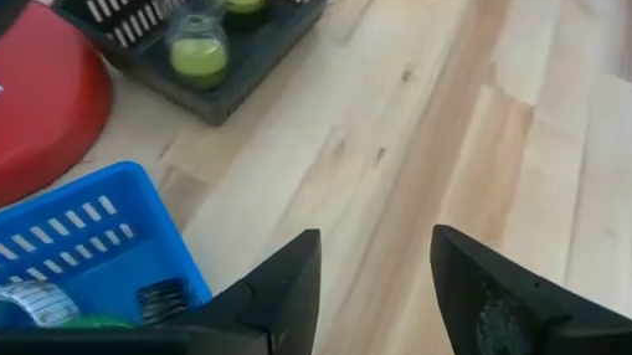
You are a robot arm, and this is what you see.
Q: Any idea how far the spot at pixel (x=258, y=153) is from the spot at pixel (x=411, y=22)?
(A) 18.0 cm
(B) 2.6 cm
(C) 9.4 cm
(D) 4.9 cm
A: (A) 18.0 cm
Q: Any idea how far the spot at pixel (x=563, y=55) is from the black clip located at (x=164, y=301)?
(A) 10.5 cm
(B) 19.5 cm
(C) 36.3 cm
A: (C) 36.3 cm
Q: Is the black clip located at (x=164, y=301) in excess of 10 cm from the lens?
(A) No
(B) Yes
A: (B) Yes
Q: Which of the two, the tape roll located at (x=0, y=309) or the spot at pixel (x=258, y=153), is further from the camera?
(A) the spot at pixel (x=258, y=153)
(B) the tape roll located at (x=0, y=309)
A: (A) the spot at pixel (x=258, y=153)
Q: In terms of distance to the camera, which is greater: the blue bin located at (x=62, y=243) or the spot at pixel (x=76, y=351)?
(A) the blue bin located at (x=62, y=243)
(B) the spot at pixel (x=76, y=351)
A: (A) the blue bin located at (x=62, y=243)
